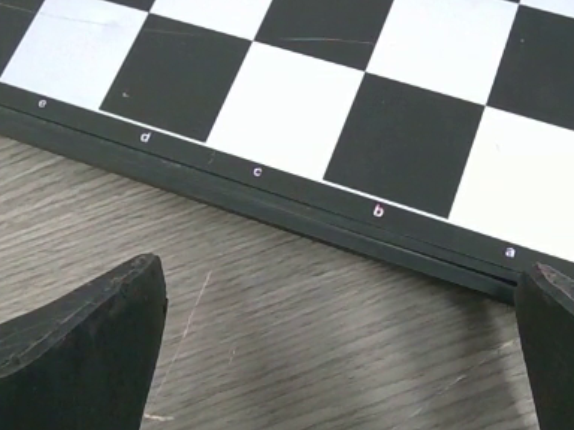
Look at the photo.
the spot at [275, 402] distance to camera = 18.1 centimeters
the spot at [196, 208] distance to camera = 20.4 centimeters
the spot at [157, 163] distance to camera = 19.0 centimeters
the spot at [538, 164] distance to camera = 17.0 centimeters
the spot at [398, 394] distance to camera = 17.5 centimeters
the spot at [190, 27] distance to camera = 20.2 centimeters
